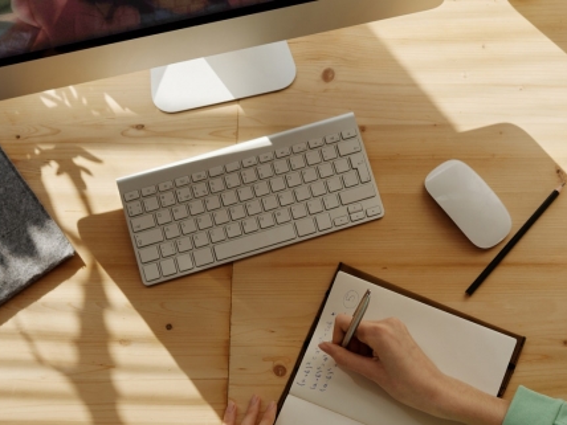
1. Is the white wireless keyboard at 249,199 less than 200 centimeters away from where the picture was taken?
yes
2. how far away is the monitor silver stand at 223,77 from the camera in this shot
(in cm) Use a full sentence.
The monitor silver stand at 223,77 appears at a camera distance of 101.5 centimeters.
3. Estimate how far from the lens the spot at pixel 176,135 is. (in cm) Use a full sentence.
From where the picture was taken, the spot at pixel 176,135 is about 100.2 centimeters away.
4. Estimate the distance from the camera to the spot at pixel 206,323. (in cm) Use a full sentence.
The range from the camera to the spot at pixel 206,323 is 92.6 centimeters.
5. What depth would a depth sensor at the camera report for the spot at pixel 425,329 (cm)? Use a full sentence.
The image puts the spot at pixel 425,329 at a depth of 91.2 centimeters.
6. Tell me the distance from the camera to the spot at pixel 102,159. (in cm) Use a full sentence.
The spot at pixel 102,159 has a depth from the camera of 99.3 centimeters.
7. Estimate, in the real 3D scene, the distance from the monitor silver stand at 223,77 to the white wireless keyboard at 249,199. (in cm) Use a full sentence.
The distance from the monitor silver stand at 223,77 to the white wireless keyboard at 249,199 is 16.3 centimeters.
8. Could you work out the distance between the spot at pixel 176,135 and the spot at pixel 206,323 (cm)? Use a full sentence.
The real-world distance between the spot at pixel 176,135 and the spot at pixel 206,323 is approximately 22.9 centimeters.
